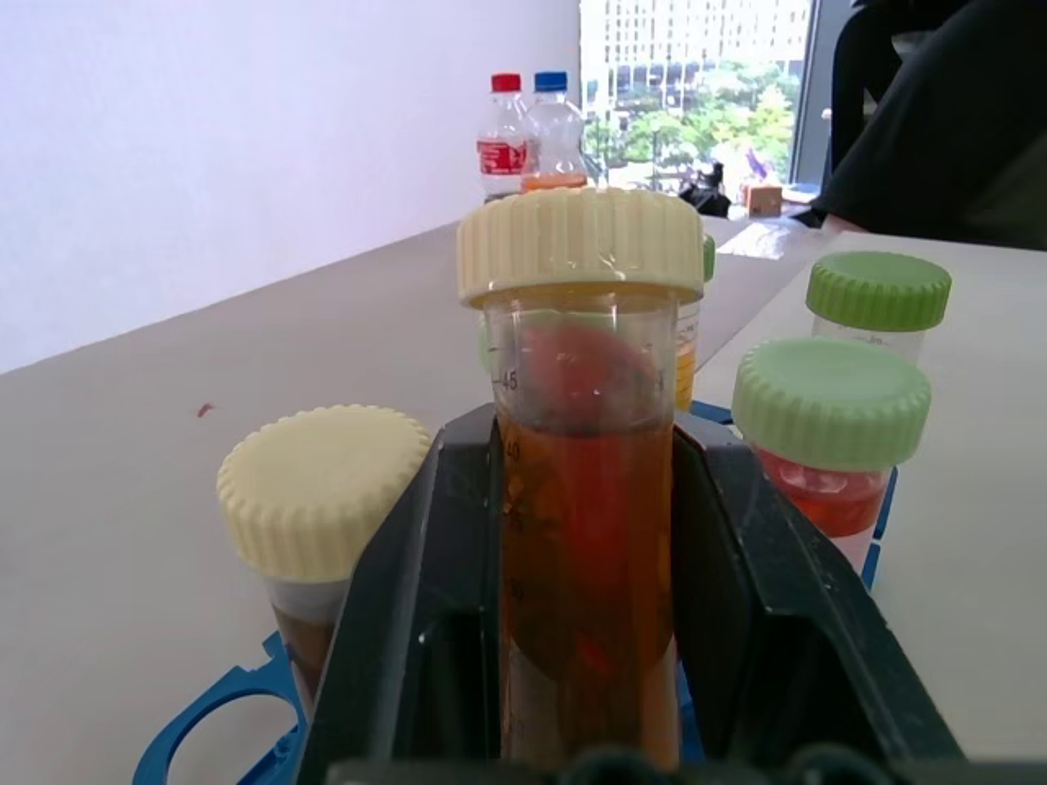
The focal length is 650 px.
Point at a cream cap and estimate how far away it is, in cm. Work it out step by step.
Pixel: (314, 481)
Opposite edges: (255, 567), (358, 406)
Size in the image = √((358 − 255)² + (567 − 406)²) = 191 px
Physical size ≈ 3.2 cm
Depth = focal length × physical size / size in the image = 650 × 3.2 / 191 = 10.9 cm
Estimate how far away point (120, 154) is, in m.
0.617
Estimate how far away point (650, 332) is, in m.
0.078
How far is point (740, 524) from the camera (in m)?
0.067
